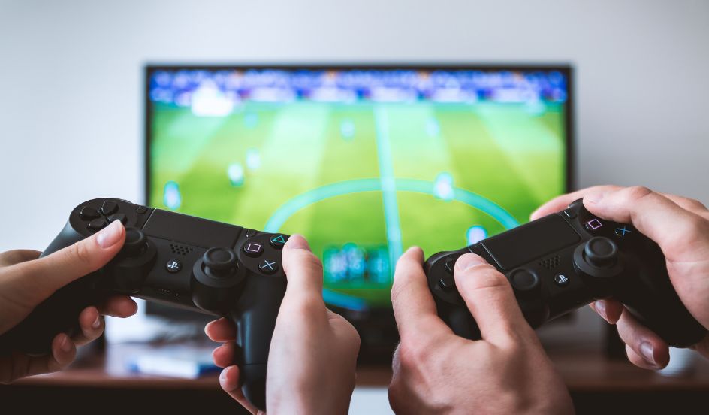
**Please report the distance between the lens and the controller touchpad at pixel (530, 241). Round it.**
I'd say 43 cm.

